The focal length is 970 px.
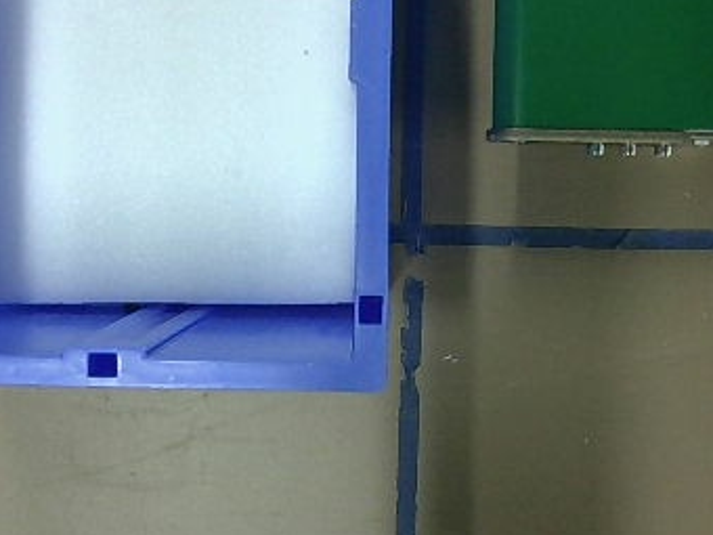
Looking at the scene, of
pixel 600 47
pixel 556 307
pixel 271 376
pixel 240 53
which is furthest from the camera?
pixel 556 307

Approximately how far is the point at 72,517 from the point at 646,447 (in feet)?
0.950

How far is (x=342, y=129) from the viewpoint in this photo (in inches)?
17.53

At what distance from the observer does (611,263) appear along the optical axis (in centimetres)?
47.5

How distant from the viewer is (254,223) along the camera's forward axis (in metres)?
0.449

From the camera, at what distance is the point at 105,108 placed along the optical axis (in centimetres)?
44.9

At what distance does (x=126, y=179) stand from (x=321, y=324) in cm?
11.4

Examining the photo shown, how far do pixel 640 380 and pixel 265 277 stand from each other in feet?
0.628

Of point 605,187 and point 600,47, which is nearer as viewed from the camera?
point 600,47

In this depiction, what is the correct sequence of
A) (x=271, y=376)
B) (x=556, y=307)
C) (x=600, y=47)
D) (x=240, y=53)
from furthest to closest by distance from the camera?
(x=556, y=307) → (x=240, y=53) → (x=600, y=47) → (x=271, y=376)

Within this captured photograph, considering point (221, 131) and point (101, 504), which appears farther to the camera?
point (101, 504)

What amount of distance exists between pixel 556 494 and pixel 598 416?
0.144 ft

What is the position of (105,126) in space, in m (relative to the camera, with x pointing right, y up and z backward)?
(-0.116, 0.065, -0.450)

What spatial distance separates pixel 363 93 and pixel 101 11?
17.0 cm

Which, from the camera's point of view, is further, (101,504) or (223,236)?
(101,504)

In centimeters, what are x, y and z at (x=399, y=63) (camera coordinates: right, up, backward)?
(2.1, 10.0, -47.3)

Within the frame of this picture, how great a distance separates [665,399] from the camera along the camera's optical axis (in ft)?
1.568

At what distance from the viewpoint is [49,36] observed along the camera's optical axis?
17.66 inches

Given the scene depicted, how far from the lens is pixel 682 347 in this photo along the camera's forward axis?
47.6 cm

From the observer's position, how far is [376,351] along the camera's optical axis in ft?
1.126

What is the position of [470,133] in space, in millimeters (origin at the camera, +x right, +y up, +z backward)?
(56, 66, -474)

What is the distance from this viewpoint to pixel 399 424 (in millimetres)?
485

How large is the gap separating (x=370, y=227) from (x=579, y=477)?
0.689 ft
